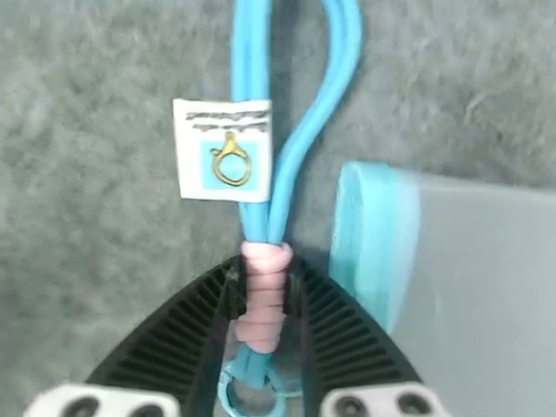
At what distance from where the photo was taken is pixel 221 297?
106 millimetres

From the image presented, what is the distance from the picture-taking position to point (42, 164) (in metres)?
0.12

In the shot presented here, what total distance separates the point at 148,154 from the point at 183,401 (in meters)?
0.07

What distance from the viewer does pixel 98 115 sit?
0.12 m

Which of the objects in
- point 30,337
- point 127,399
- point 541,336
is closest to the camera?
point 127,399

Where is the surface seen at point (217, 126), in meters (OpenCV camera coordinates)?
(-0.020, -0.024, 0.114)

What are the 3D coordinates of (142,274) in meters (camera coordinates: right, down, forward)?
(-0.045, 0.020, 0.121)

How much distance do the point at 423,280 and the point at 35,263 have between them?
123mm

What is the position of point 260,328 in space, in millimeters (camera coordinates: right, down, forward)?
(-8, 36, 118)

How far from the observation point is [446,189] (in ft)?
0.43

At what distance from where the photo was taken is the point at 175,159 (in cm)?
12.1

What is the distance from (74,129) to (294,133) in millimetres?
66

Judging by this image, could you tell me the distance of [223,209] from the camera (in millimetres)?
124

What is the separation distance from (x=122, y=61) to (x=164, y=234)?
0.176ft

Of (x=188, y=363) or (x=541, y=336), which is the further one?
(x=541, y=336)

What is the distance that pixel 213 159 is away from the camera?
0.12m

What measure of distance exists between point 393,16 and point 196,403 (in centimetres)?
12.5

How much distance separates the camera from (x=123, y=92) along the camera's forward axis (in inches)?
4.68

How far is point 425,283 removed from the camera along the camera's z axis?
0.13 m

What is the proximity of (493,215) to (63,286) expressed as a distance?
140mm

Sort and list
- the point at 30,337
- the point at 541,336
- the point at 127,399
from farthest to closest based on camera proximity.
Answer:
1. the point at 541,336
2. the point at 30,337
3. the point at 127,399

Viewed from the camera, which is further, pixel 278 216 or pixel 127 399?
pixel 278 216
